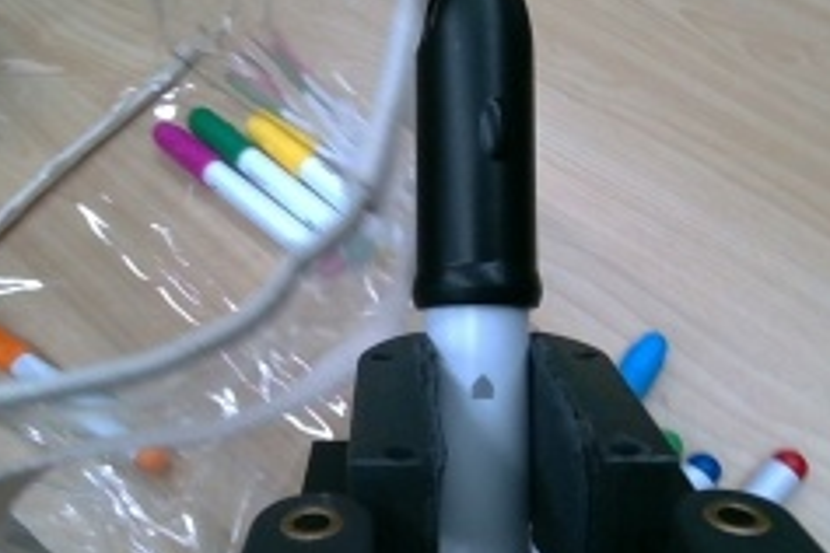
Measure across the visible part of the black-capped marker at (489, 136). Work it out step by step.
Actual size ≈ 1.8 cm
Opposite edges: (418, 136), (534, 136)
Size in the image = 534 - 418 = 116 px
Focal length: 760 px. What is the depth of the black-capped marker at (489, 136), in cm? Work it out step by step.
Depth = focal length × actual size / size in the image = 760 × 1.8 / 116 = 11.8 cm
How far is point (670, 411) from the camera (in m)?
0.320
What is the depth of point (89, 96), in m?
0.431
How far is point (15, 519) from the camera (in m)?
0.330
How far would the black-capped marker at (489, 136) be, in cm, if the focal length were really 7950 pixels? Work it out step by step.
Depth = focal length × actual size / size in the image = 7950 × 1.8 / 116 = 123.4 cm
